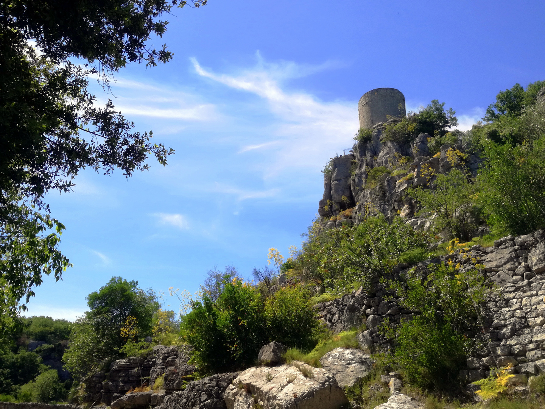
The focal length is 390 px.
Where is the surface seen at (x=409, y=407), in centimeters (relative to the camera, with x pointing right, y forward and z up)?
(275, 784, -408)

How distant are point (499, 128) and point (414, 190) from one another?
777cm

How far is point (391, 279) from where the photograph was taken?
11242mm

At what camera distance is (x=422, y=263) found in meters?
10.8

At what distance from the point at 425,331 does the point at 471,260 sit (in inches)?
103

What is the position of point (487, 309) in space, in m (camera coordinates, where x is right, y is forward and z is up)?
(4.87, 8.81, -2.37)

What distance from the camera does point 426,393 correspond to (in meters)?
8.15

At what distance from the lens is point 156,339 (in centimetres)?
2248

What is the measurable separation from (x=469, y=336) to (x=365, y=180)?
23.0m

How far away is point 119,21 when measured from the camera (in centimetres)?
806

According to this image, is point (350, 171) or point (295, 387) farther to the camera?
point (350, 171)

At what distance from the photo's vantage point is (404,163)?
28.6 metres

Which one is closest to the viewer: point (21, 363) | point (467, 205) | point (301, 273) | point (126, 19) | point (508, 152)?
point (126, 19)

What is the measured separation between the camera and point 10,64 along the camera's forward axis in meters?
7.25

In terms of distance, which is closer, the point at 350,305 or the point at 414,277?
the point at 414,277

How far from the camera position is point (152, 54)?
8453mm

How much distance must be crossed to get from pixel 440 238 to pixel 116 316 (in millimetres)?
21137

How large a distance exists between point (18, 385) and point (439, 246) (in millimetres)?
42993

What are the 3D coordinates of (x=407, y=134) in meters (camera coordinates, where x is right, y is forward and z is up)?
(10.74, 30.97, 5.56)

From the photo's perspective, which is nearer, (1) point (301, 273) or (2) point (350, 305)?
(2) point (350, 305)

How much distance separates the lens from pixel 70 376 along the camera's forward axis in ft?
143

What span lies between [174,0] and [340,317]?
10.4 metres

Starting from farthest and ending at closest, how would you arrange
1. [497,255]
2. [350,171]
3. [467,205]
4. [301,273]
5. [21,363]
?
[21,363] → [350,171] → [301,273] → [467,205] → [497,255]
